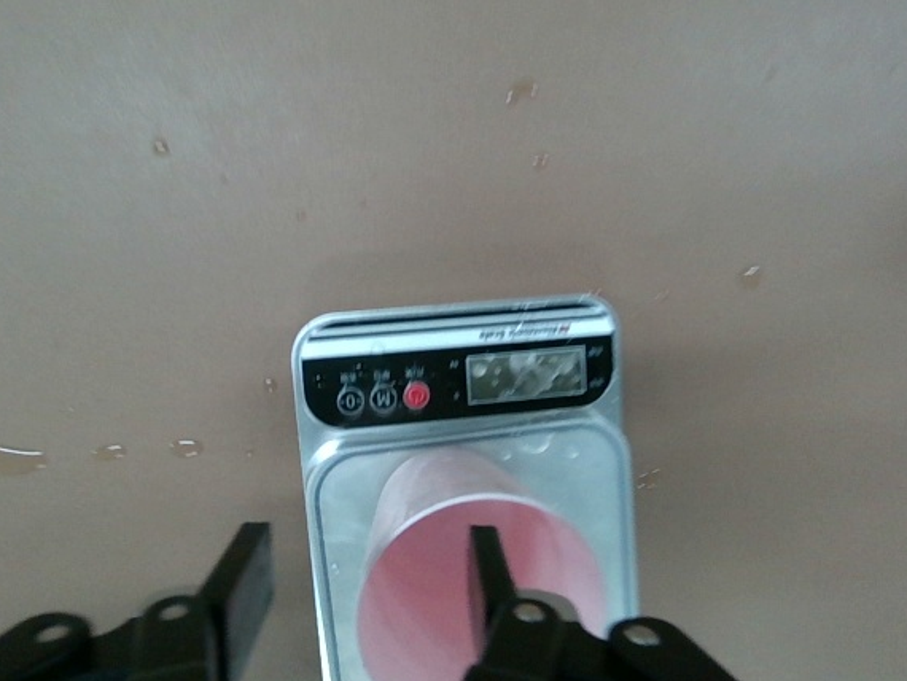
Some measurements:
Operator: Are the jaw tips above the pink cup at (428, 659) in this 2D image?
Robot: Yes.
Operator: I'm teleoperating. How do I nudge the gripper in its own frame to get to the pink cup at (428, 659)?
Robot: Right by 1.8 cm / down by 6.3 cm / forward by 5.1 cm.
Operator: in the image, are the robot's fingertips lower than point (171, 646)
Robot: No.
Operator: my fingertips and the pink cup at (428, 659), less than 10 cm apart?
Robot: Yes.
